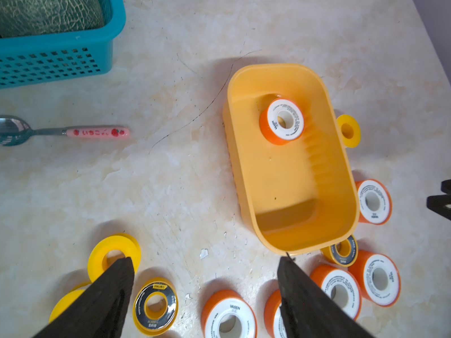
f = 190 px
**Question:** Should a rope on the yellow spool at pixel (x=350, y=128) be pulled rightwards to centre it in the frame?
[a] no [b] yes
**Answer:** [a] no

**Question:** Which side of the gripper, from the camera's view, would an incorrect description put the yellow spool at pixel (x=350, y=128) on, left or right?
[a] left [b] right
**Answer:** [a] left

**Question:** Which side of the orange spool at pixel (x=374, y=270) do I nudge, right or left, so it ends up farther from the middle of the image?
[a] left [b] right
**Answer:** [a] left

**Question:** If the gripper is at the image centre, which way, right or left, must it move in the image to get away from the orange spool at pixel (x=374, y=270)?
[a] left [b] right
**Answer:** [a] left

